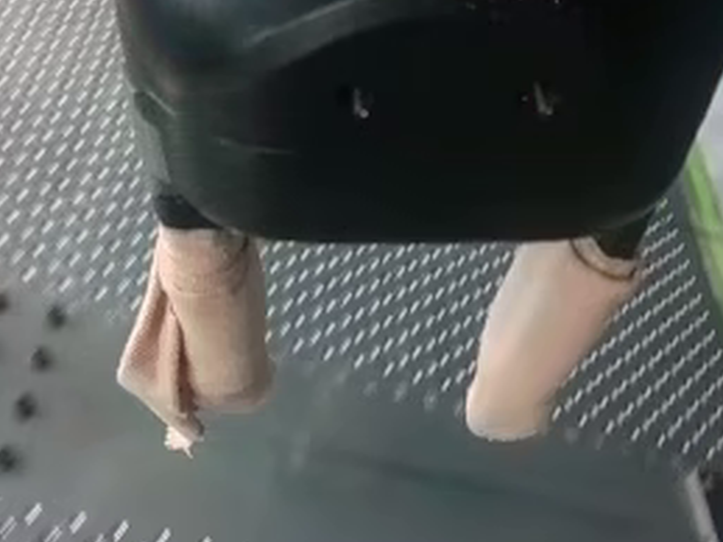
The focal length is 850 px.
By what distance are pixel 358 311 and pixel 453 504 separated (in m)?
0.14

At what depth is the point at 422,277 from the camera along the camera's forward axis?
60.3cm

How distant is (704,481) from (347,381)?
9.75 inches

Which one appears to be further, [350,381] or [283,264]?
[283,264]

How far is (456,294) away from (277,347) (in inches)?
6.18

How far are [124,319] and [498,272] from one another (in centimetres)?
29.1

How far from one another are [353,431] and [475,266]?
20.3 centimetres

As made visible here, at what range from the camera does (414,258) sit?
2.017 ft

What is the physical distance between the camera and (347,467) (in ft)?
1.51

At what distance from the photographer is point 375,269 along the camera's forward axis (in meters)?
0.59

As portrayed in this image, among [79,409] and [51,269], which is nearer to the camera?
[79,409]

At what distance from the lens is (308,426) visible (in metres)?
0.47

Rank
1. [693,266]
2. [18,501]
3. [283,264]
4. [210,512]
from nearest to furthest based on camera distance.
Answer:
[18,501] → [210,512] → [283,264] → [693,266]

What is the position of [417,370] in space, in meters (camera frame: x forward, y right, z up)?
(0.535, 0.035, -0.063)

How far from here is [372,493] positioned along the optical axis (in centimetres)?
45.6

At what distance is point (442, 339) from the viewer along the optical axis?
564 millimetres

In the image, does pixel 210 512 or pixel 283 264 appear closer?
pixel 210 512

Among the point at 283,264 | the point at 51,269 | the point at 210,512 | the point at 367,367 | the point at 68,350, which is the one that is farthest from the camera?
the point at 283,264

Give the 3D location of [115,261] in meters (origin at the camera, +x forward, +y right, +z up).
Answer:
(0.504, -0.147, 0.006)

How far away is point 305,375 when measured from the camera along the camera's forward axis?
0.50m

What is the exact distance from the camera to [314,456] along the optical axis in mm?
458

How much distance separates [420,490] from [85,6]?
1.510 feet

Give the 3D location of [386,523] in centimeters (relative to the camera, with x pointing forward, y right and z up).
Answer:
(44.6, 1.3, -13.5)
